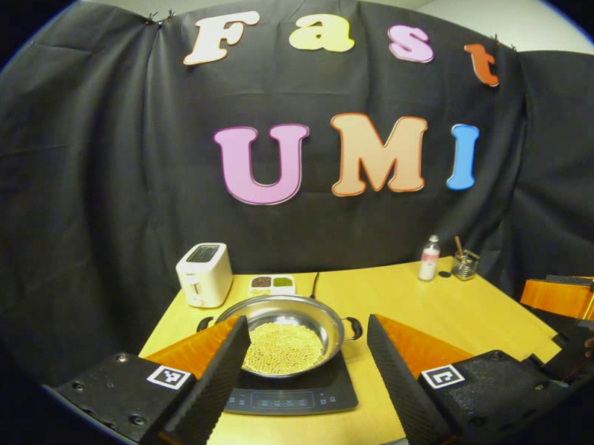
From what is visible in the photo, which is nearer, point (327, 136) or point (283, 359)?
point (283, 359)

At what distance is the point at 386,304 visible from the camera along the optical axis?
684 millimetres

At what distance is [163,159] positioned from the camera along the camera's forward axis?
735 millimetres

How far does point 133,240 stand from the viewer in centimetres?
73.4

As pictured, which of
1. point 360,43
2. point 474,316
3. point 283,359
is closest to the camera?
point 283,359

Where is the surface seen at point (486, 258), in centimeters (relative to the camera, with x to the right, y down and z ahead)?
(93.2, 20.9, 89.2)

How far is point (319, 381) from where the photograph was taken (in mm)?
383

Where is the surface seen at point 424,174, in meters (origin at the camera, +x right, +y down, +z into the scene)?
(0.483, -0.204, 0.796)

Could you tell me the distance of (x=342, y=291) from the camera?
0.779m

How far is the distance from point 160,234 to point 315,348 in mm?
715

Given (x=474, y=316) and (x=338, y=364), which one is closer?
(x=338, y=364)

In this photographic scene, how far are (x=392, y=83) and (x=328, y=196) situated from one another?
1.759ft

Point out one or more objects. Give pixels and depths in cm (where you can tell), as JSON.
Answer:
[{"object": "white toaster", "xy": [204, 275], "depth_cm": 64.1}, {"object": "glass jar", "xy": [466, 264]}, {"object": "bottle", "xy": [428, 258], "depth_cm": 74.3}]

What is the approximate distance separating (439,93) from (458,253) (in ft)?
2.413

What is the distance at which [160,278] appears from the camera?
83.6cm

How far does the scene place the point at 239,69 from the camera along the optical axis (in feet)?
2.122

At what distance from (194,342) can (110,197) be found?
0.848 metres

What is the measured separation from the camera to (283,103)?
0.697 metres
